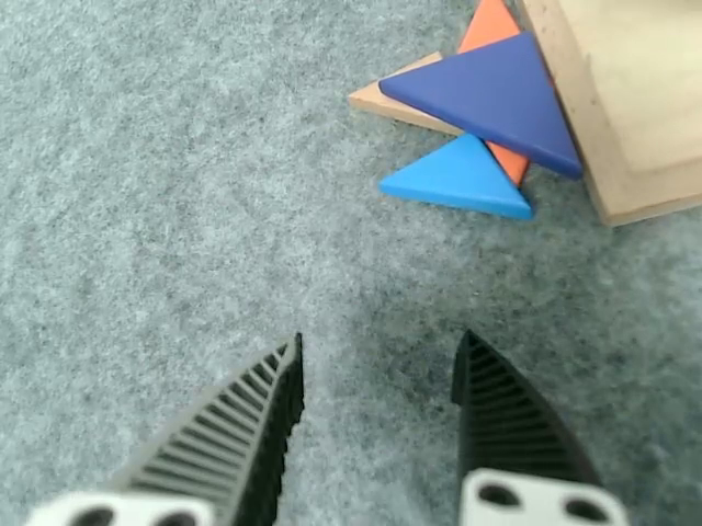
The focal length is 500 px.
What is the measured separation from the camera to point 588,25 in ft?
0.452

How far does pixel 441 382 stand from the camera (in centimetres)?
13.8

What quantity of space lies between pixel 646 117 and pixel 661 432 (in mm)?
79

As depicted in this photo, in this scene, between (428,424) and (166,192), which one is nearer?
(428,424)

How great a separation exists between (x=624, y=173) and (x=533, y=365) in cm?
5.5

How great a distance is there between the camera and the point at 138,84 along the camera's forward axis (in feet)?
0.648

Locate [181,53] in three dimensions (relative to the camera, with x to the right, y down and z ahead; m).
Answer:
(-0.062, -0.080, 0.196)

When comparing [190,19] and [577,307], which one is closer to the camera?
[577,307]

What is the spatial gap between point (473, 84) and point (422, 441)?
101 mm

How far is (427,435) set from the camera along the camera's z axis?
5.33 inches

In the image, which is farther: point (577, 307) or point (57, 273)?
point (57, 273)

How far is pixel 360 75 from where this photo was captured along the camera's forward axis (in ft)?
0.556

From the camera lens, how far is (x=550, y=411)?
0.325ft

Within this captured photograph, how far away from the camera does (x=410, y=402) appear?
0.454 feet

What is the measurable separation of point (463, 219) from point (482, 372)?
0.164ft

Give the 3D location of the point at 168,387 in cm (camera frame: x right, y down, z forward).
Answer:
(-5.5, 4.2, 16.1)

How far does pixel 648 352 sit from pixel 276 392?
3.67 inches

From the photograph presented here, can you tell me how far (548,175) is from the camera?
5.58 inches

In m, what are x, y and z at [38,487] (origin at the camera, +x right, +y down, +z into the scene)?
(-0.100, 0.077, 0.166)

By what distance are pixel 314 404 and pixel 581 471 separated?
78mm

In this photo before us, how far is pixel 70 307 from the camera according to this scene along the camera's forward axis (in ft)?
0.594
